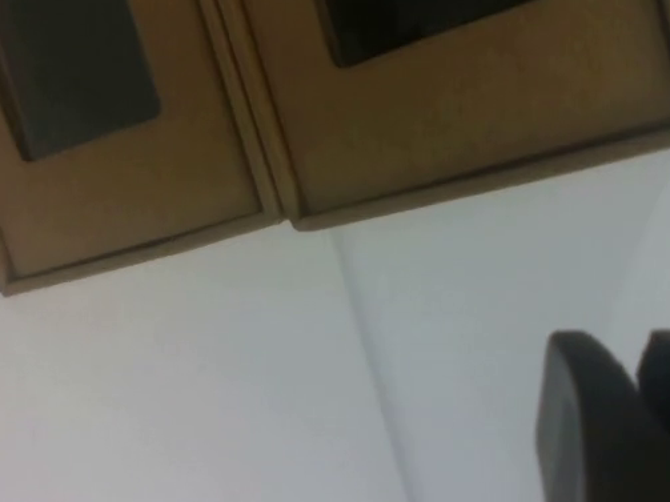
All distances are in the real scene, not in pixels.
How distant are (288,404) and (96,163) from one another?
0.898 ft

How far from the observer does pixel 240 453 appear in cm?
48.5

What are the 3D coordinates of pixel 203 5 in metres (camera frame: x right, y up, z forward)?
(-0.046, 0.086, 0.280)

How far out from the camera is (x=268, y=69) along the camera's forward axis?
11.04 inches

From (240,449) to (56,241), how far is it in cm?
20.3

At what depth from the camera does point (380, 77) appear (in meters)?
0.267

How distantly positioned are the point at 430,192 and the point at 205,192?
0.287 feet

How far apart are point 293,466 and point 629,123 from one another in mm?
364

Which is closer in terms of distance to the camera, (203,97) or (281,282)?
(203,97)

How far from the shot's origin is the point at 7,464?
334 millimetres

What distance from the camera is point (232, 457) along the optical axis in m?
0.477

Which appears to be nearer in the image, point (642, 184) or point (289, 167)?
point (289, 167)

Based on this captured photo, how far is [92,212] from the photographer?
0.326 m

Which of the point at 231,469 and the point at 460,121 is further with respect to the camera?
the point at 231,469

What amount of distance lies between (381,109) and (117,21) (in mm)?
109

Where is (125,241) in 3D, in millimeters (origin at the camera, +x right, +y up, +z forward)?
(-84, 4, 321)

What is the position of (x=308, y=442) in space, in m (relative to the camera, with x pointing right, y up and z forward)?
(-0.019, -0.133, 0.560)

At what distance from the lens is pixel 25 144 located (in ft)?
1.090

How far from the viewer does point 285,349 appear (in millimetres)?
558

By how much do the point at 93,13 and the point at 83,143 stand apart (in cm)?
5.1

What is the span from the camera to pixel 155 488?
1.349ft
